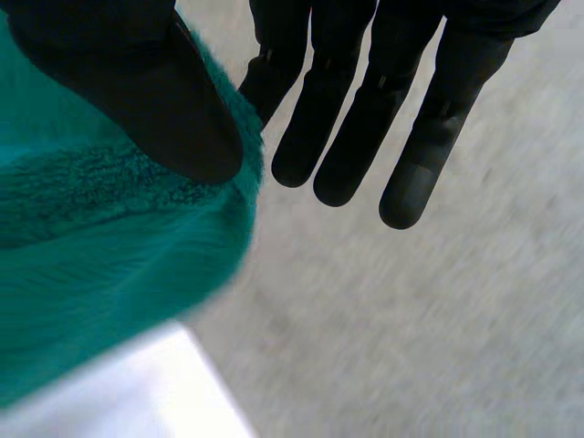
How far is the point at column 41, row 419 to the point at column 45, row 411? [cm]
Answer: 0.8 centimetres
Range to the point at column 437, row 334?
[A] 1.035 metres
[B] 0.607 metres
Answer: B
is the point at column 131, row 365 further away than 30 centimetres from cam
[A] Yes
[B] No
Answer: A
